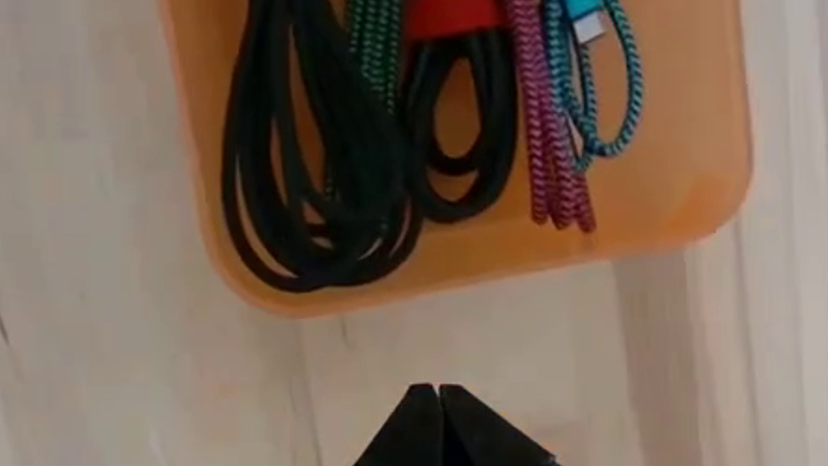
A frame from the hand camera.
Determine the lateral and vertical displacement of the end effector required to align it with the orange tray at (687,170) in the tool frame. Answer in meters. Move 0.097 m to the right and 0.026 m up.
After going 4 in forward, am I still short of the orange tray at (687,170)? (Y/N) Y
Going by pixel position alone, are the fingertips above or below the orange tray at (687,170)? The fingertips appear below the orange tray at (687,170) in the image.
